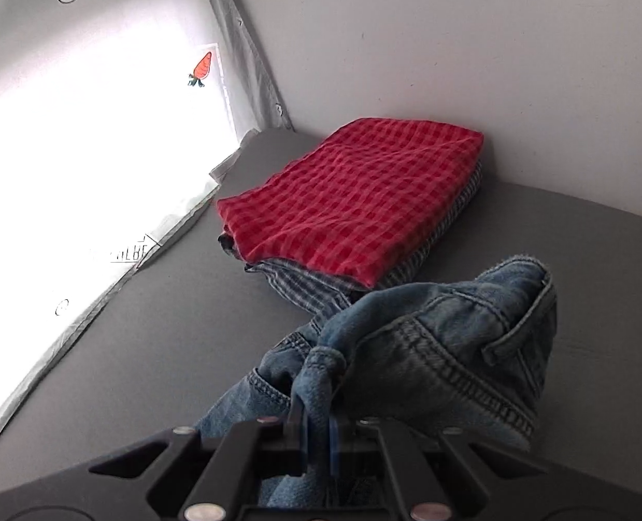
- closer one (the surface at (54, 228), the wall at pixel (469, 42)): the wall at pixel (469, 42)
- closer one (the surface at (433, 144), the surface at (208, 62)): the surface at (433, 144)
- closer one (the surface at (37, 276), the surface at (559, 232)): the surface at (559, 232)
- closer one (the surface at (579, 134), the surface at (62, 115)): the surface at (579, 134)
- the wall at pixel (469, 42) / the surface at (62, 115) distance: 0.504 metres
